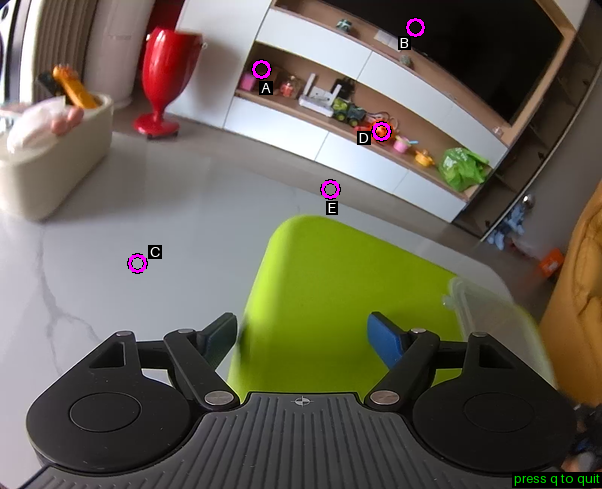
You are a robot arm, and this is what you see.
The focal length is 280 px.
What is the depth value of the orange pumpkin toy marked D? 157 cm.
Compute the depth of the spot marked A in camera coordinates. 139 cm, roughly.
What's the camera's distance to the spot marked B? It's about 110 cm away.
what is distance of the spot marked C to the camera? The spot marked C sits about 29 cm away.
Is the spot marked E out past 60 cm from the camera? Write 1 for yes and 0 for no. 1
